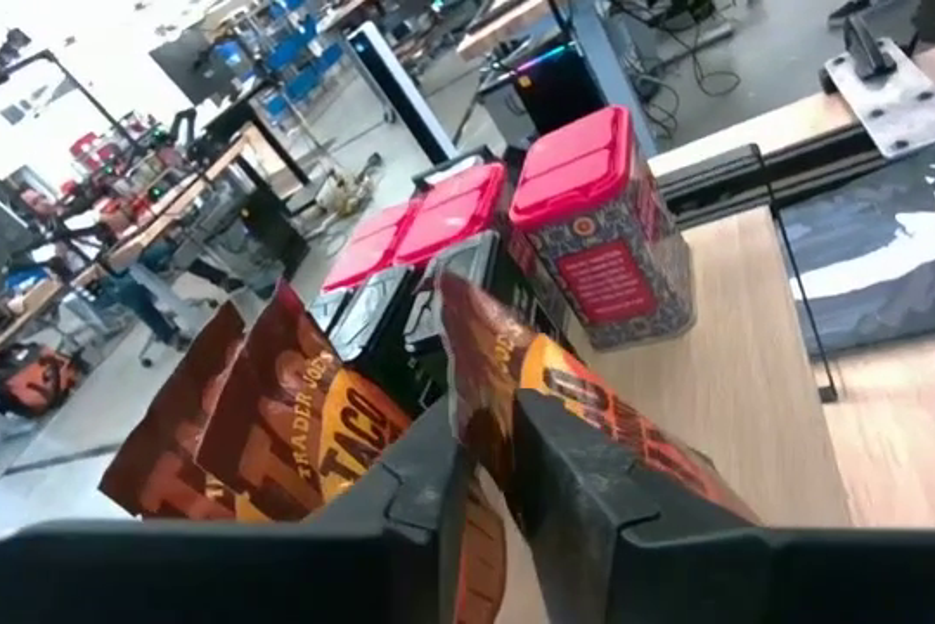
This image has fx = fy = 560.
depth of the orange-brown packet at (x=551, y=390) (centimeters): 9.8
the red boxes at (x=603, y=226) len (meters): 0.098
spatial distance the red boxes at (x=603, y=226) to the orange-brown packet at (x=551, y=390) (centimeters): 12.3
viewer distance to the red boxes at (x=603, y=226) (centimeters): 20.5
